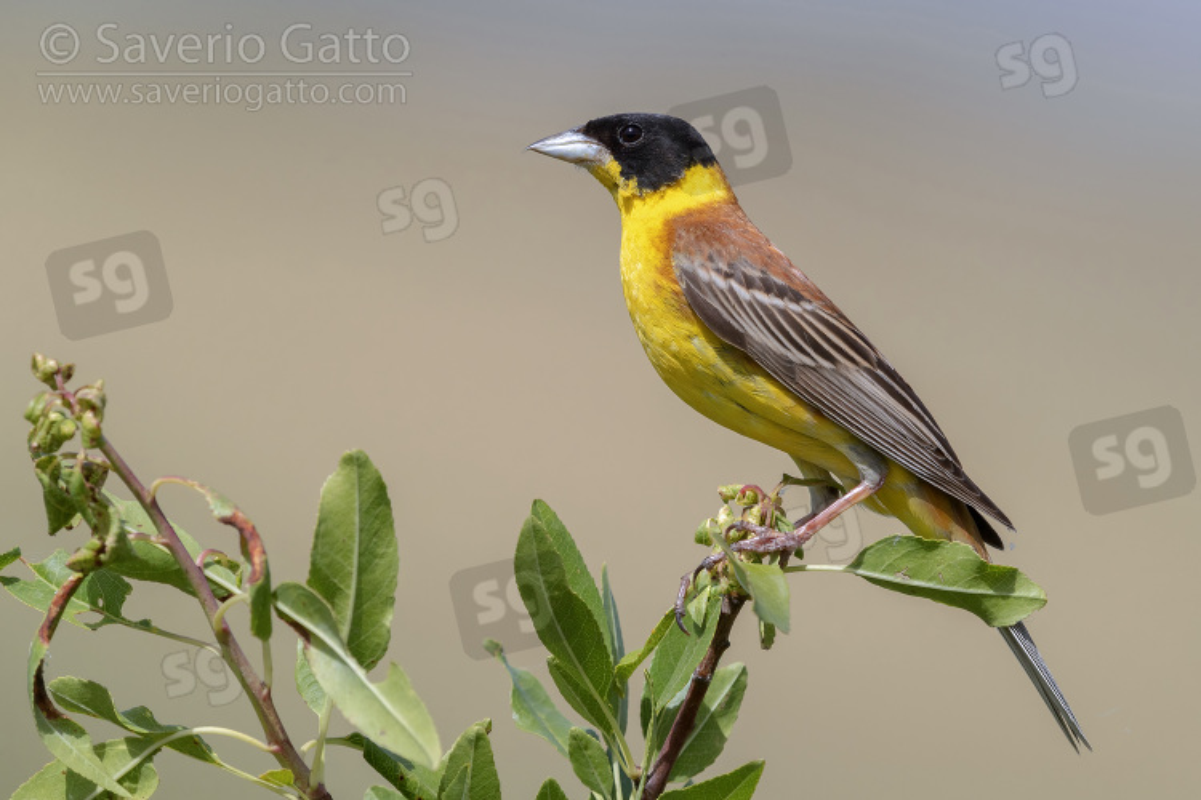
The actual length of the bird at (777, 349) is close to 16.2cm.
